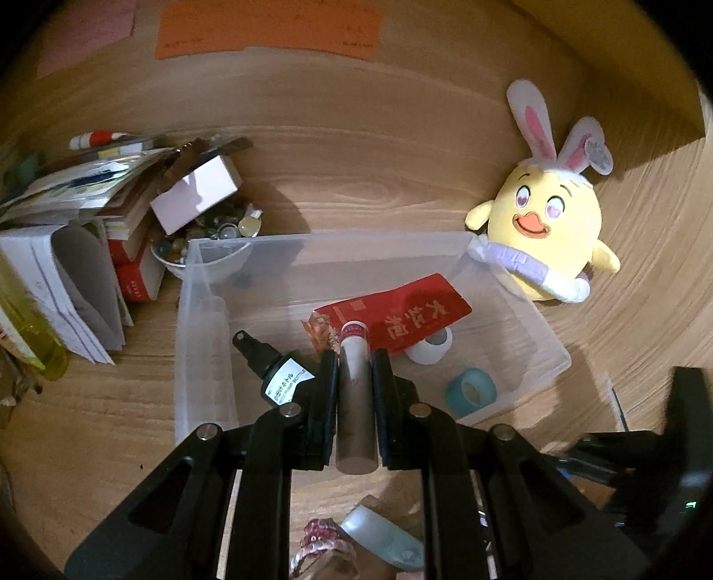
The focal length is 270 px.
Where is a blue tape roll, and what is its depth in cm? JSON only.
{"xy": [470, 391], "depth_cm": 19.9}
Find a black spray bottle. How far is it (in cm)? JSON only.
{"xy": [271, 370], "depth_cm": 15.3}
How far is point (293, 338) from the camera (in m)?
0.221
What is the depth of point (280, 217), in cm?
29.3
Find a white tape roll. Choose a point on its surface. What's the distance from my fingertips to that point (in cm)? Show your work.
Where the fingertips would meet: at (356, 360), depth ≈ 13.1 cm
White tape roll: at (430, 348), depth ≈ 20.9 cm
Ahead = object depth − fingertip depth = 20.9 − 13.1 = 7.8 cm
Right of the fingertips ≈ 5.9 cm
Down from the fingertips ≈ 1.2 cm
Straight-line distance = √(ahead² + right² + down²) = √(7.8² + 5.9² + 1.2²) = 9.9 cm
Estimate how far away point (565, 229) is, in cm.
22.8
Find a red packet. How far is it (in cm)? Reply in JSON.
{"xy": [401, 319], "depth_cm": 21.5}
